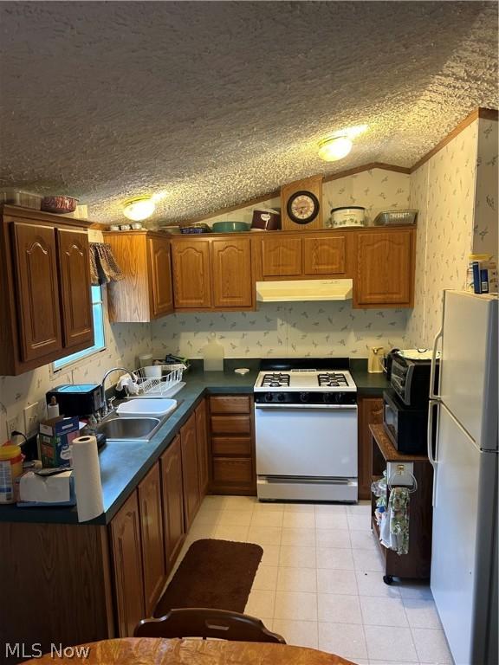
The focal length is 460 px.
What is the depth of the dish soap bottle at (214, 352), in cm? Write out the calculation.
Edge pixels: (213, 333), (213, 372)
Real size ~ 34.1 cm
Size in the image = 372 - 333 = 39 px
Distance = focal length * real size / size in the image = 460 * 34.1 / 39 = 402.2 cm
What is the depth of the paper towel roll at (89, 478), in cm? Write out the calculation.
Edge pixels: (82, 436), (92, 520)
Real size ~ 31.1 cm
Size in the image = sqrt((92 - 82)**2 + (520 - 436)**2) = 85 px
Distance = focal length * real size / size in the image = 460 * 31.1 / 85 = 168.3 cm
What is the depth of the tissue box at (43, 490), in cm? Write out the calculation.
Edge pixels: (18, 489), (74, 488)
Real size ~ 21.1 cm
Size in the image = sqrt((74 - 18)**2 + (489 - 488)**2) = 56 px
Distance = focal length * real size / size in the image = 460 * 21.1 / 56 = 173.3 cm
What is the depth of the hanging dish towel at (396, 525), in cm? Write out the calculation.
Edge pixels: (400, 487), (398, 555)
Real size ~ 35.7 cm
Size in the image = sqrt((400 - 398)**2 + (555 - 487)**2) = 68 px
Distance = focal length * real size / size in the image = 460 * 35.7 / 68 = 241.5 cm
